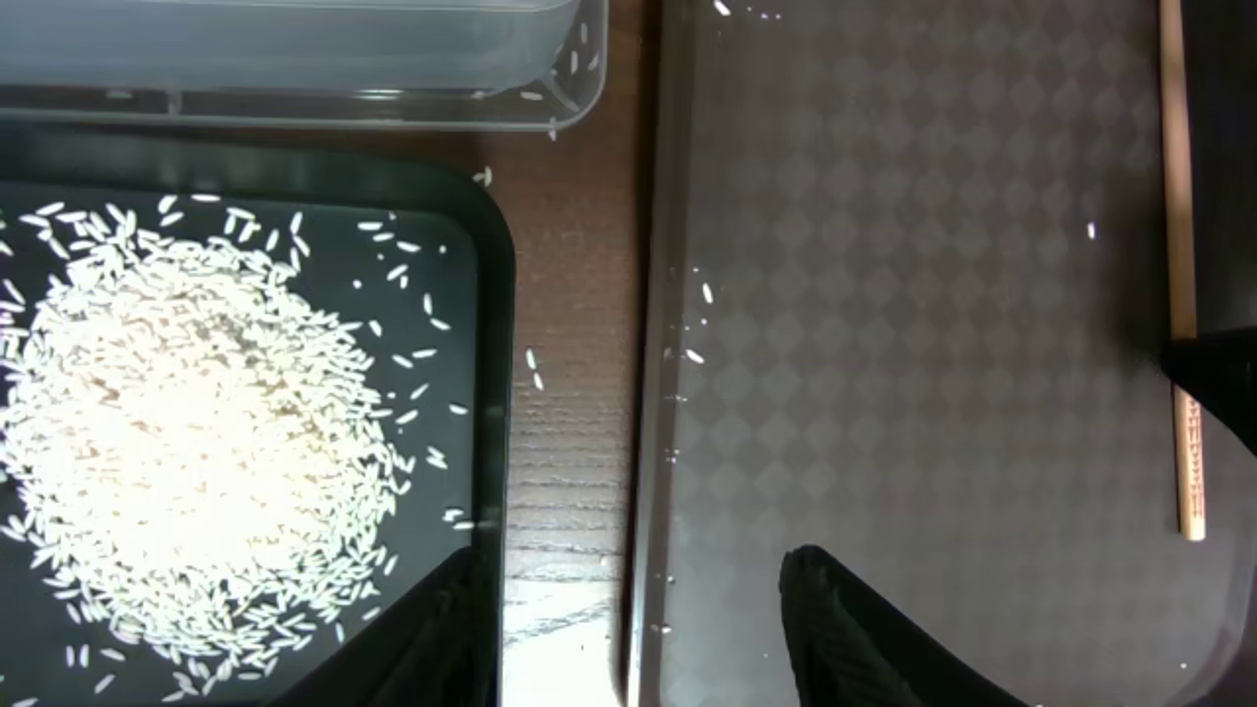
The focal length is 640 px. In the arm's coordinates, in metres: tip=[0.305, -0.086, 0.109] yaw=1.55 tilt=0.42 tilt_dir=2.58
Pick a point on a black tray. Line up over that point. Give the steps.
Black tray: at (63, 165)
Where the gripper would land: (548, 419)
Error right in the picture ≈ -0.133 m
Error up in the picture ≈ 0.074 m
Picture right, in the arm's axes = (cos(yaw), sin(yaw)) = (cos(1.55), sin(1.55)) = (0.021, 1.000)
Picture up, in the arm's axes = (-sin(yaw), cos(yaw)) = (-1.000, 0.021)
Move = error right × picture right + error up × picture up = -0.133 × (0.021, 1.000) + 0.074 × (-1.000, 0.021) = (-0.077, -0.131) m
New position = tip + move = (0.305, -0.086) + (-0.077, -0.131) = (0.228, -0.217) m
Length of the move = √((-0.077)² + (-0.131)²) = 0.152 m
Lined up before moving (within 0.02 m)? 0.152 ≥ 0.02, so no
